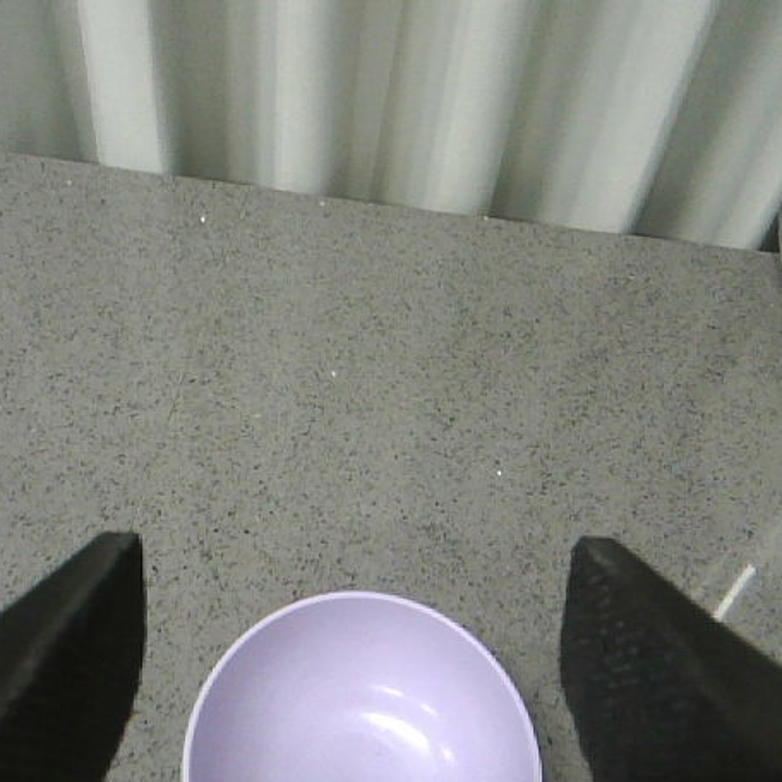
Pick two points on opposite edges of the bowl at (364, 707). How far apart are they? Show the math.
Real size: about 12.6 cm
Edge pixels: (194, 707), (523, 707)
Size in the image = 523 - 194 = 329 px
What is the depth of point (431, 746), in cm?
35.7
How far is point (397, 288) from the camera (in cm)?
60.1
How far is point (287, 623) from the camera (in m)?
0.35
